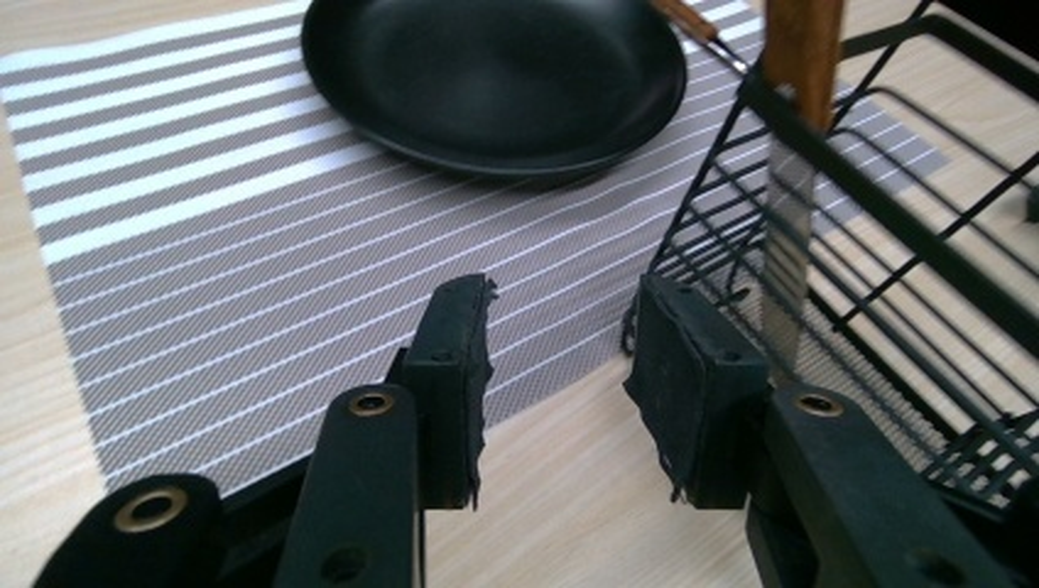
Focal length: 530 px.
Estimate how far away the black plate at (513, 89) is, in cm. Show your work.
Actual span: about 18.9 cm
Edges: (319, 88), (682, 88)
Span in the image = 682 - 319 = 363 px
Depth = focal length * actual span / span in the image = 530 * 18.9 / 363 = 27.6 cm
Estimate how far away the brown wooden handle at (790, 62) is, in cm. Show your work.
Actual span: about 1.5 cm
Edges: (762, 61), (836, 65)
Span in the image = sqrt((836 - 762)^2 + (65 - 61)^2) = 74 px
Depth = focal length * actual span / span in the image = 530 * 1.5 / 74 = 10.7 cm
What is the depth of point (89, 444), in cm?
18.5
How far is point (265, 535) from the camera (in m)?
0.064
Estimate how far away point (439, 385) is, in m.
0.076
